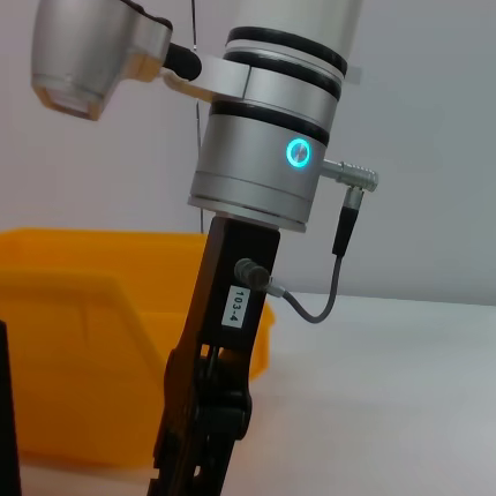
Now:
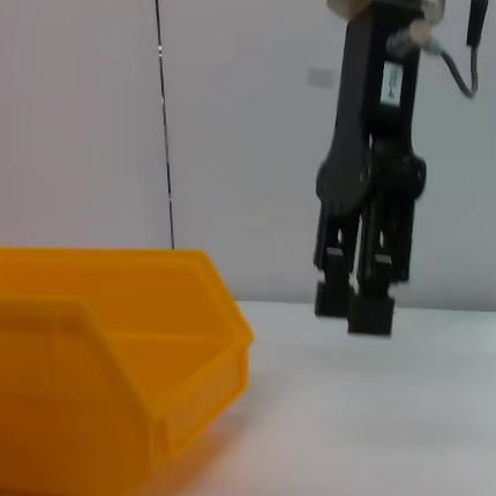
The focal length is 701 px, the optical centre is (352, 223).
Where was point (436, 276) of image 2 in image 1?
[457, 271]
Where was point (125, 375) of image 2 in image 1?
[152, 346]
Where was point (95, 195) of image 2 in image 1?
[130, 185]
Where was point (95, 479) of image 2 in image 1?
[122, 443]
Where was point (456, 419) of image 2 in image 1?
[467, 405]
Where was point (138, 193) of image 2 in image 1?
[171, 183]
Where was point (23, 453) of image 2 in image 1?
[57, 418]
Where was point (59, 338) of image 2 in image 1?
[93, 310]
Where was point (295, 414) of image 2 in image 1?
[313, 395]
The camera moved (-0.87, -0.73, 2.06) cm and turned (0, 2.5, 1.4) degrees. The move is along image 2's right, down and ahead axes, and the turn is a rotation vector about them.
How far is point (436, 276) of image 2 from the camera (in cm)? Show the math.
In image 1: (457, 271)
Lens distortion: small
With the camera's turn undone = (457, 271) rotated by (0, -2.5, -1.4) degrees = (427, 269)
Parallax in x = 427 − 436 = -9 px, too small to triangulate
Depth ≈ 79.6 cm
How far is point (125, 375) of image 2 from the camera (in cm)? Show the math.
In image 1: (152, 346)
Lens distortion: small
With the camera's turn undone = (152, 346) rotated by (0, -2.5, -1.4) degrees = (122, 353)
Parallax in y = 353 − 375 = -22 px
Pixels from centre = 353 − 223 = 130 px
Depth = (focal length × move down − pixels from centre × move ahead) ÷ parallax = (701 × (-0.73) − 130 × 2.06) ÷ (-22) = (-511.73 − 267.8) ÷ (-22) = -779.53 ÷ (-22) = 35.4 cm
